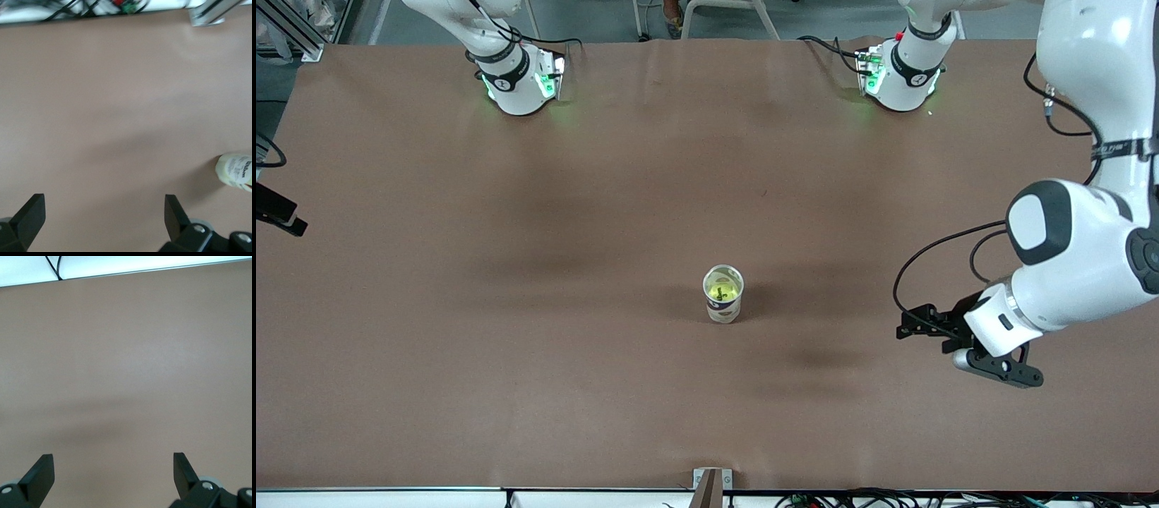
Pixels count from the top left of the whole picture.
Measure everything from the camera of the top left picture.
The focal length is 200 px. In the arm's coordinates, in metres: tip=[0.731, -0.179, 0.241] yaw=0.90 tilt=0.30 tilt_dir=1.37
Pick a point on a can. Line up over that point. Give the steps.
Can: at (251, 175)
Going straight down, the gripper lands at: (79, 166)
Error right in the picture ~ 0.316 m
Error up in the picture ~ -0.023 m
Picture right, in the arm's axes = (cos(yaw), sin(yaw)) = (cos(0.90), sin(0.90)) = (0.622, 0.783)
Picture up, in the arm's axes = (-sin(yaw), cos(yaw)) = (-0.783, 0.622)
Move = error right * picture right + error up * picture up = 0.316 * (0.622, 0.783) + (-0.023) * (-0.783, 0.622) = (0.215, 0.233) m
New position = tip + move = (0.731, -0.179) + (0.215, 0.233) = (0.946, 0.054) m
Length of the move = sqrt(0.215**2 + 0.233**2) = 0.317 m
Lined up before the move (within 0.02 m)? 0.317 >= 0.02, so no
